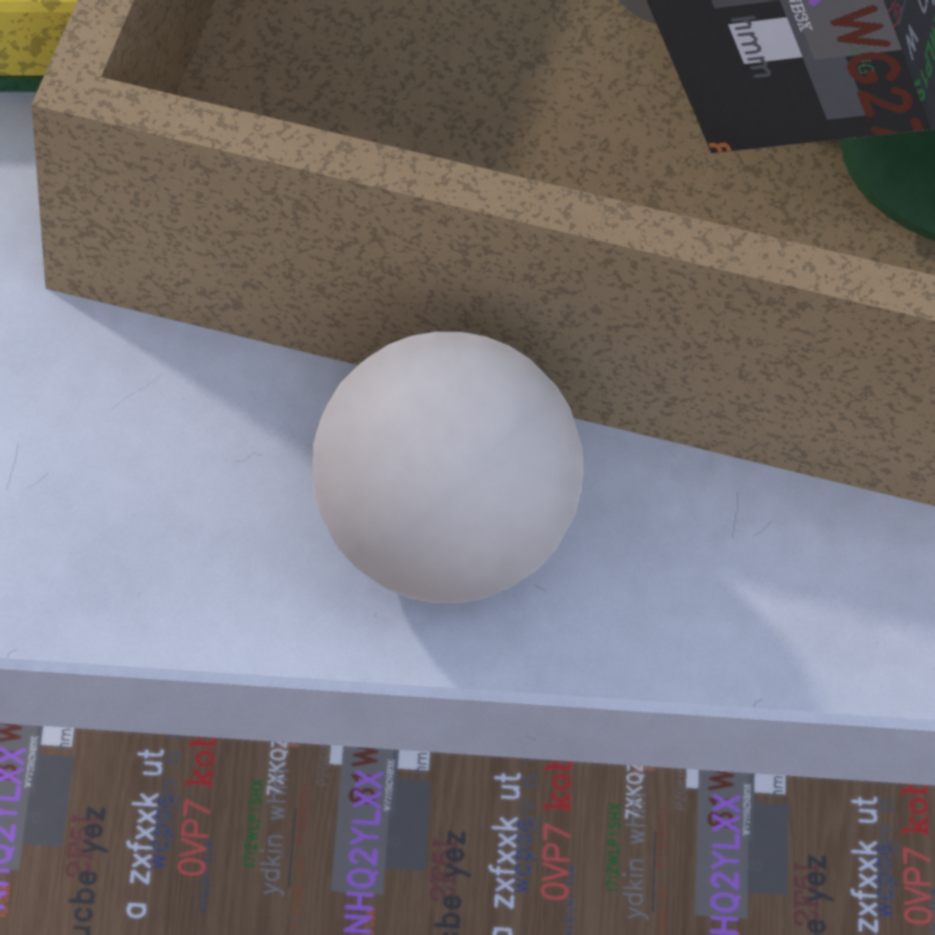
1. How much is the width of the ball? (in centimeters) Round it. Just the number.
7
